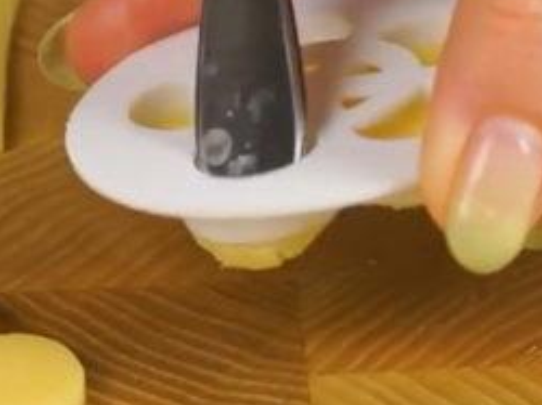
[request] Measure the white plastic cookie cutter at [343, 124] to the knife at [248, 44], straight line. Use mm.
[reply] 11 millimetres
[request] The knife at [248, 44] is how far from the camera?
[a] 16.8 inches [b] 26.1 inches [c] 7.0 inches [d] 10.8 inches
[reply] [d] 10.8 inches
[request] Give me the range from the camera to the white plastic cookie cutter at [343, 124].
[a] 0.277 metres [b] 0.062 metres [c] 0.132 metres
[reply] [a] 0.277 metres
